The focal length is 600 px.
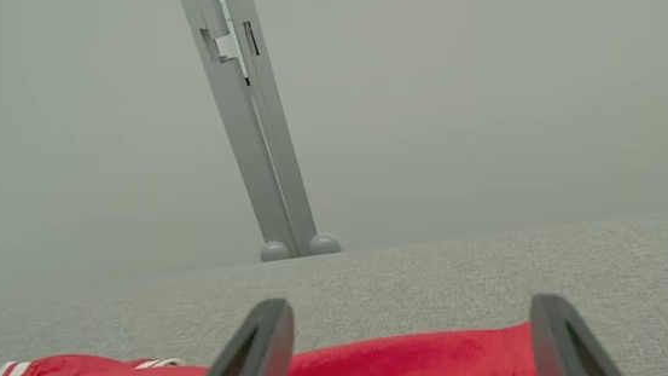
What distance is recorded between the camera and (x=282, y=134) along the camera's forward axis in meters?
0.71

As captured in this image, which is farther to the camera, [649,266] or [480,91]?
[480,91]

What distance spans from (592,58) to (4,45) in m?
0.65

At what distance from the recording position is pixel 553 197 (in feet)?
2.23

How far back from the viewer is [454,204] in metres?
0.71

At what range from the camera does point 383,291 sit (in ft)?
1.18

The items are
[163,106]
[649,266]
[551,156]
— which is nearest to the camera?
[649,266]

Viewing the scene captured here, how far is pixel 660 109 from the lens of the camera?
62.0 cm

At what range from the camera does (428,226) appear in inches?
28.57

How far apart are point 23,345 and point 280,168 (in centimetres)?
38.3

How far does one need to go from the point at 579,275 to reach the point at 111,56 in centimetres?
58.1

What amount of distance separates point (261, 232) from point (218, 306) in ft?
1.24

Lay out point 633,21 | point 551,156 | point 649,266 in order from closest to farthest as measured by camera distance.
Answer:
point 649,266 → point 633,21 → point 551,156

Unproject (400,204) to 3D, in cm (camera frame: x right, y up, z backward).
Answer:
(8.1, -2.1, -72.1)

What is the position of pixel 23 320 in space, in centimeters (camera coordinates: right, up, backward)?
(-22.7, -9.8, -44.4)

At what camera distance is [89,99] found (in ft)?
2.43

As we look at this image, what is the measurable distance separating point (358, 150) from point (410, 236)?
0.13 meters

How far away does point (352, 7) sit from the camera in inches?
25.36

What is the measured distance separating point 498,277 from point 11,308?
0.38 meters

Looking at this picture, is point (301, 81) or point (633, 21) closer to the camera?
point (633, 21)

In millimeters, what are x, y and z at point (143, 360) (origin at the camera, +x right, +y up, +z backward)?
(-106, -96, -330)

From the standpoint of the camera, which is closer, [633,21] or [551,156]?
[633,21]

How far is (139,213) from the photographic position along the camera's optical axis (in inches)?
31.12
